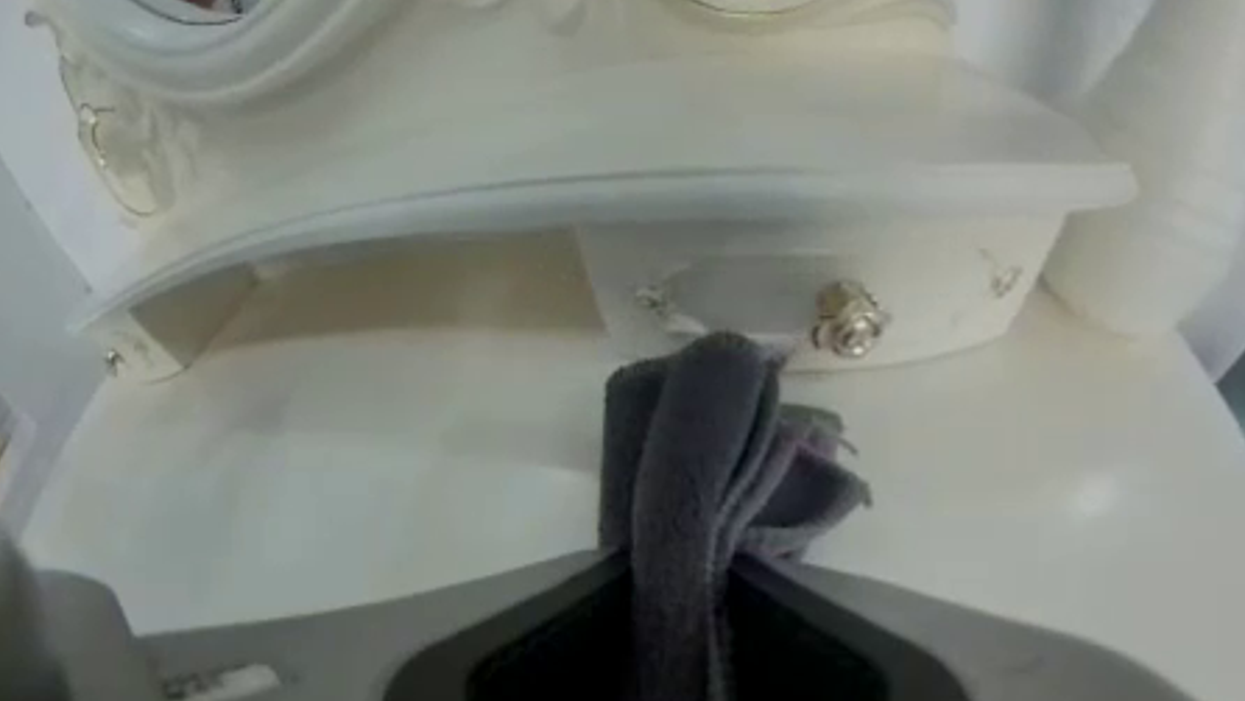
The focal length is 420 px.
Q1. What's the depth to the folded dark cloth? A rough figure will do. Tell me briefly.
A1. 0.11 m, roughly.

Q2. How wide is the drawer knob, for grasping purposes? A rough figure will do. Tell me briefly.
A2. Maybe 0.02 m.

